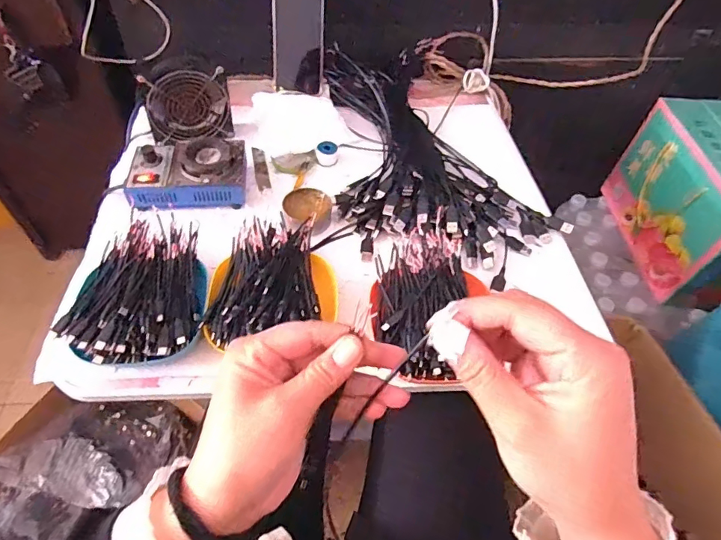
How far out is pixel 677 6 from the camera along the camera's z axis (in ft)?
2.57

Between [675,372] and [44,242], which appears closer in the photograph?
[675,372]

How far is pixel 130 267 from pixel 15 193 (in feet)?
2.58

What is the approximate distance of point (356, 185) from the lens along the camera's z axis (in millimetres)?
644

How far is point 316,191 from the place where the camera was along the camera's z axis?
0.61 meters

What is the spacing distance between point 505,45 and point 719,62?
1.318ft

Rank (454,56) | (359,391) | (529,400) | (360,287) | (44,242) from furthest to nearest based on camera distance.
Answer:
1. (44,242)
2. (454,56)
3. (360,287)
4. (359,391)
5. (529,400)

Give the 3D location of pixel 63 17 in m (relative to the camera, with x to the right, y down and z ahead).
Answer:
(-0.472, -0.400, 0.699)

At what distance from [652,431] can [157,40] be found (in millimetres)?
1013

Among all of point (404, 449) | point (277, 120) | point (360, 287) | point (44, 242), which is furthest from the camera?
point (44, 242)

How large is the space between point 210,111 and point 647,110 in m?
0.83

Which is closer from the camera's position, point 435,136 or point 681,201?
point 435,136

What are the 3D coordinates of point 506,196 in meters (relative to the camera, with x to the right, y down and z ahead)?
(0.192, -0.098, 0.635)

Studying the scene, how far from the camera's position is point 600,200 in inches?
42.03

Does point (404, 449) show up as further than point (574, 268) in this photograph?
No

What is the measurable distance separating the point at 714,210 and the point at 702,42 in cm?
30.7

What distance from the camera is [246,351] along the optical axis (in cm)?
25.7

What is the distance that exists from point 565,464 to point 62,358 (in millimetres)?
447

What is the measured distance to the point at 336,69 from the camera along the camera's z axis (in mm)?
782

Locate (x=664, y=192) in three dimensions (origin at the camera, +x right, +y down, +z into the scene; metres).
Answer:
(0.555, -0.143, 0.900)

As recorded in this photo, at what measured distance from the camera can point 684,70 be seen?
2.941ft

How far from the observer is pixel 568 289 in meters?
0.57

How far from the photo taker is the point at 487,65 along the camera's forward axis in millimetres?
815
